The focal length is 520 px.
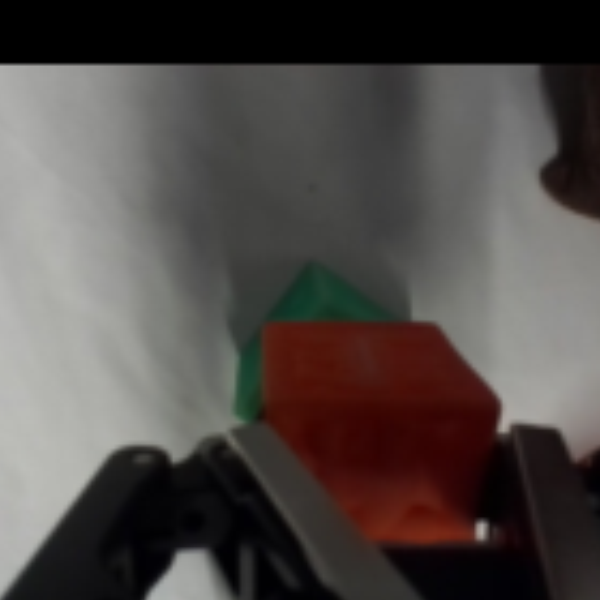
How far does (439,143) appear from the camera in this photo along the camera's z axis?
0.21 m

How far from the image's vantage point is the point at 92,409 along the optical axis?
23.0 centimetres

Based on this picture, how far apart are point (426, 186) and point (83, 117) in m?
0.14

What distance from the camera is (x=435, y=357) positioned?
140 millimetres

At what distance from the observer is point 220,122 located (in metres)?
0.20

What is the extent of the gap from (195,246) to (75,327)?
65 millimetres

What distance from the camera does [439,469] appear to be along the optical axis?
121 mm

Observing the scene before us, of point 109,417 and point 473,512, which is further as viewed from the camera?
point 109,417

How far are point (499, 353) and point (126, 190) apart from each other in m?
0.17

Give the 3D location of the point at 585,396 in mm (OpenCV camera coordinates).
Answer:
(129, 45, 247)

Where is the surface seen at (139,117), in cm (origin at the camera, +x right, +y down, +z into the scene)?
(-6.1, -6.9, 19.8)

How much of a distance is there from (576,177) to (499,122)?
35mm

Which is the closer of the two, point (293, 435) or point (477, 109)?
point (293, 435)

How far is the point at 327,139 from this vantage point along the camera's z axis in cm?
20.6

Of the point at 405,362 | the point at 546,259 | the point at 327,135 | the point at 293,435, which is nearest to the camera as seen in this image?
the point at 293,435

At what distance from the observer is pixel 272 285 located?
22.0 centimetres

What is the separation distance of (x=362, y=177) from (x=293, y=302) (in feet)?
0.18

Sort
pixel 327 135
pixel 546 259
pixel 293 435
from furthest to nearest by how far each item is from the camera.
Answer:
pixel 546 259 → pixel 327 135 → pixel 293 435

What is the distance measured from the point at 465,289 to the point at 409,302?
2.4cm

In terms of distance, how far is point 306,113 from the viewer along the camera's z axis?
0.20m

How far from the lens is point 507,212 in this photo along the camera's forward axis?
0.22 m

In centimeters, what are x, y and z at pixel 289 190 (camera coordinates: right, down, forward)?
(-0.5, -4.3, 21.0)

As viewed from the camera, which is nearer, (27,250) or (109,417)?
(27,250)
